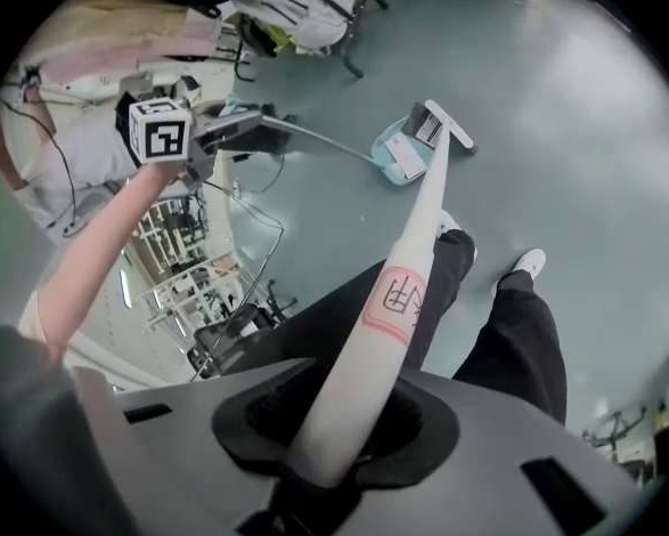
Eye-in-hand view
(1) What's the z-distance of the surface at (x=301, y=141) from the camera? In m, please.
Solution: Approximately 0.9m.
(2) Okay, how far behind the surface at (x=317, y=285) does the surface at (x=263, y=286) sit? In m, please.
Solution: 0.7m more distance.
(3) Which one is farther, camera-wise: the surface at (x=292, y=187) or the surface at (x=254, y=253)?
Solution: The surface at (x=254, y=253) is further.
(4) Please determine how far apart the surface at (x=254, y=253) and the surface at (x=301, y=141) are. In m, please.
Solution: That's roughly 1.4m.
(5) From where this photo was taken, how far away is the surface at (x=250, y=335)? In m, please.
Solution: Maybe 1.5m.
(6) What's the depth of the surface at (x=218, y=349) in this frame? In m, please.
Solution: The camera is 1.3m from the surface at (x=218, y=349).
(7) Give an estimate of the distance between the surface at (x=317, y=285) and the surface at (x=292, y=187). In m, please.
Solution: About 0.8m apart.
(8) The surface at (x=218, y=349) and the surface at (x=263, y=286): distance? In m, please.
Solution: Somewhere around 0.9m.
